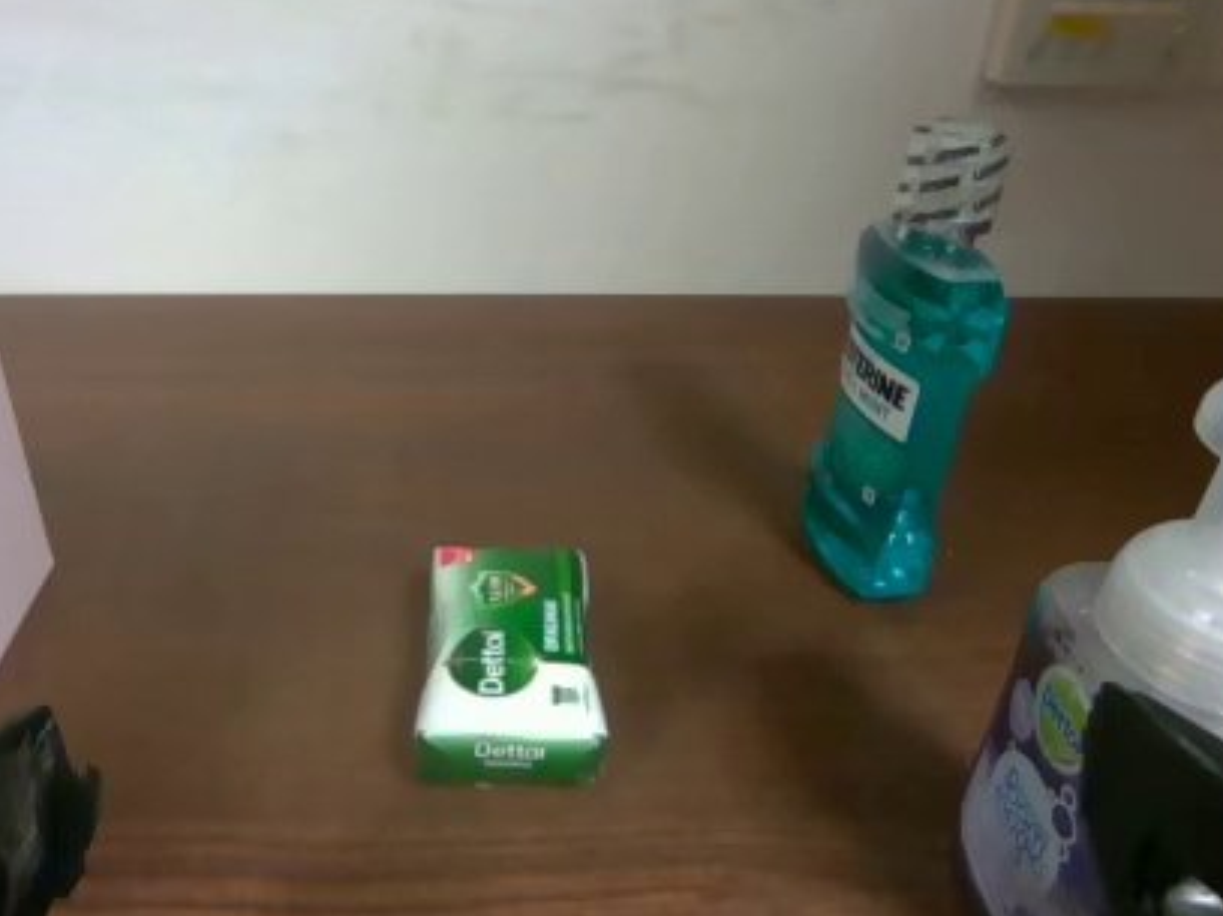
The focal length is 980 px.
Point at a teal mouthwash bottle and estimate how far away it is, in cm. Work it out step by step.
Position in the image: (924, 298)
Edges: (865, 595), (966, 122)
Size in the image = √((966 - 865)² + (595 - 122)²) = 484 px
Actual size ≈ 17.6 cm
Depth = focal length × actual size / size in the image = 980 × 17.6 / 484 = 35.6 cm
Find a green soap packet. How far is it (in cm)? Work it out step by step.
Position in the image: (509, 731)
Edges: (428, 665), (590, 665)
Size in the image = 590 - 428 = 162 px
Actual size ≈ 5.0 cm
Depth = focal length × actual size / size in the image = 980 × 5.0 / 162 = 30.2 cm
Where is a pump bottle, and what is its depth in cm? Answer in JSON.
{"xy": [1212, 626], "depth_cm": 19.2}
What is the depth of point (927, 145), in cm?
31.6
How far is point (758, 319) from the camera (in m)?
0.617
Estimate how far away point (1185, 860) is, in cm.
7.1
